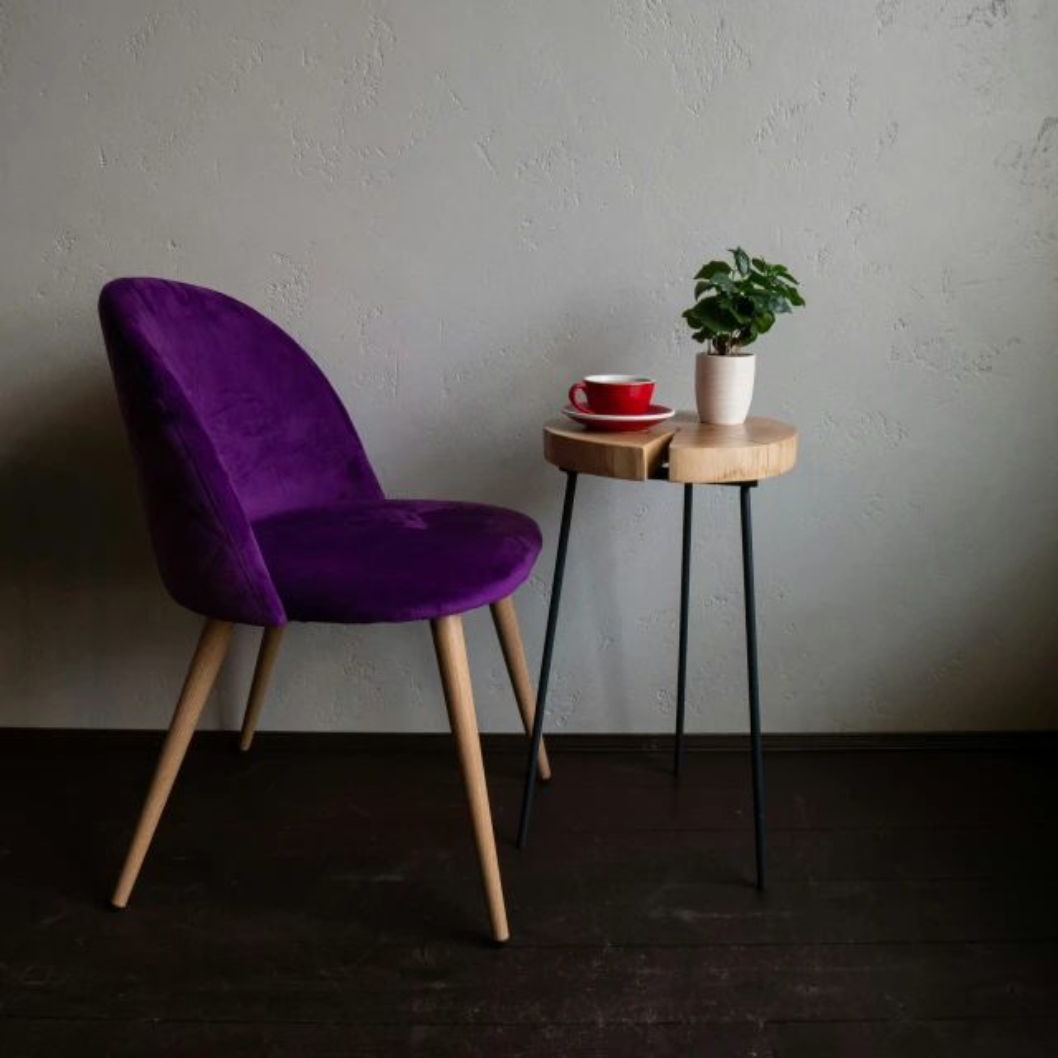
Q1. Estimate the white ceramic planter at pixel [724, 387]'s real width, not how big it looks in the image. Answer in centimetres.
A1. 7.7 centimetres, roughly.

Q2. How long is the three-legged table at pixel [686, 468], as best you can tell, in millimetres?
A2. I'd say 592 millimetres.

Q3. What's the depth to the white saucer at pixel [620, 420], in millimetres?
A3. Maybe 1960 millimetres.

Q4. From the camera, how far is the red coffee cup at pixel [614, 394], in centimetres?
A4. 197.7 centimetres from the camera.

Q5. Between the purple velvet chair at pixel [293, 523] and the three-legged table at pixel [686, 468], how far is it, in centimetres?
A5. Straight line: 53.3 centimetres.

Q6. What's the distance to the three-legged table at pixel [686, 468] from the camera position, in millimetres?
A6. It's 1848 millimetres away.

